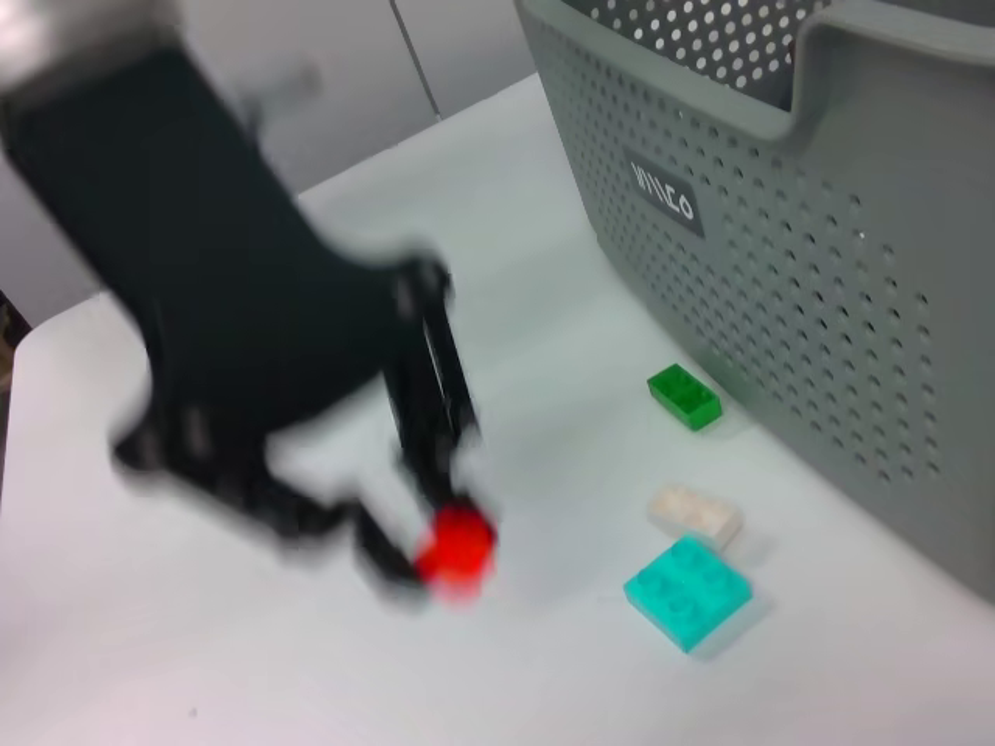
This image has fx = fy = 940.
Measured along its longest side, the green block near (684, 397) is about 0.03 m.
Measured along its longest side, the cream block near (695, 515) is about 0.04 m.
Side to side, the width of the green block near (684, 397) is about 0.02 m.
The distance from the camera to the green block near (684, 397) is 0.39 m.
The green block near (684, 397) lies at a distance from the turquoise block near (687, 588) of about 0.09 m.
